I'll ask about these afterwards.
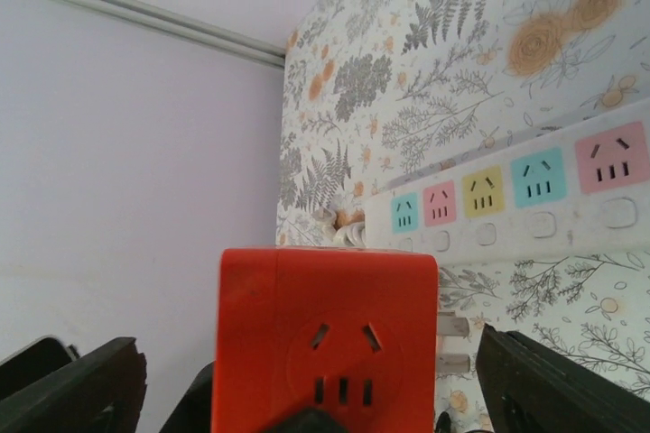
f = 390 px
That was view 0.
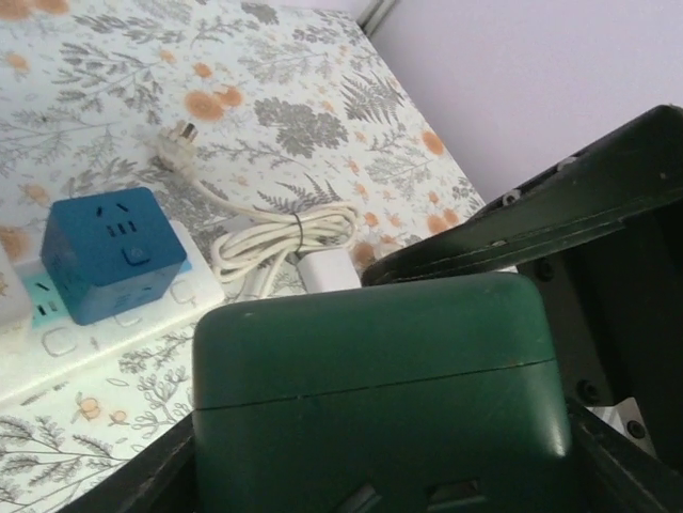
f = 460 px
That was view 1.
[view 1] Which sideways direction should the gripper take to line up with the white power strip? left
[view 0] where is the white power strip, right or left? right
